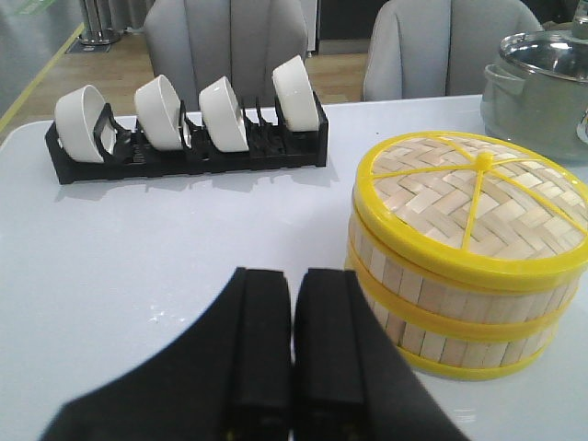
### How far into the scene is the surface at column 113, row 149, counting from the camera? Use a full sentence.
The surface at column 113, row 149 is at a depth of 685 mm.

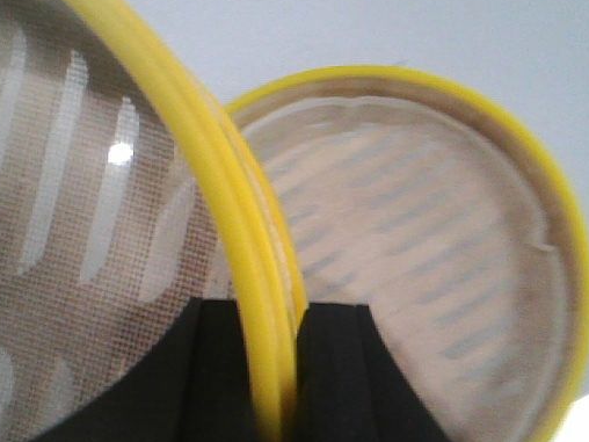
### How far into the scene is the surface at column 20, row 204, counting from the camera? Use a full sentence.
The surface at column 20, row 204 is at a depth of 151 mm.

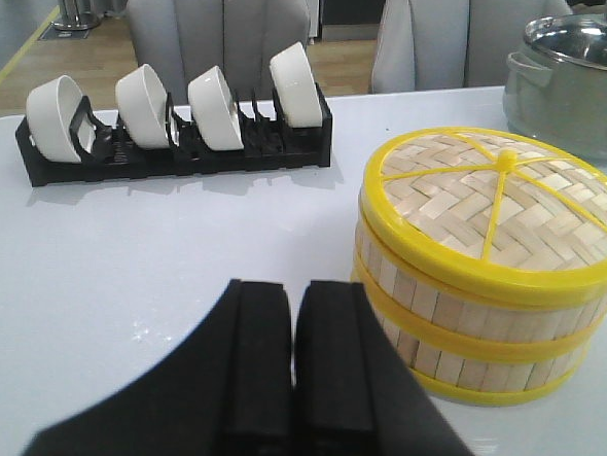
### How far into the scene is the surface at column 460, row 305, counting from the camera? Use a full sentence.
The surface at column 460, row 305 is at a depth of 368 mm.

